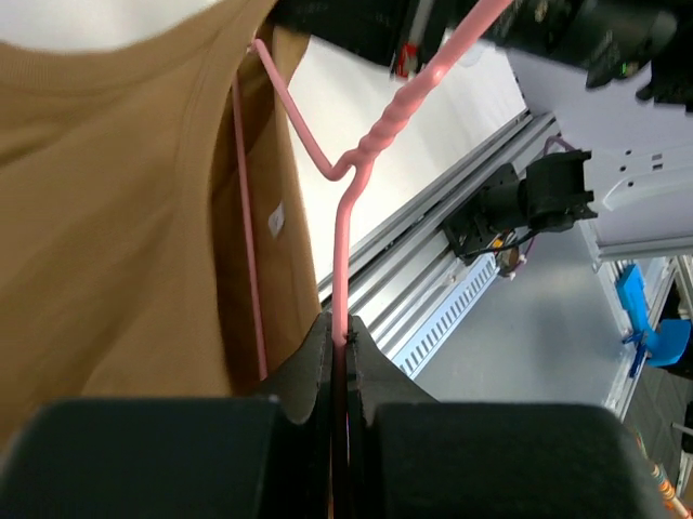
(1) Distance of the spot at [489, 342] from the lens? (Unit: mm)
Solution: 571
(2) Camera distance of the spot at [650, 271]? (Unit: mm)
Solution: 989
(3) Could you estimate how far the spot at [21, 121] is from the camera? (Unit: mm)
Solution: 270
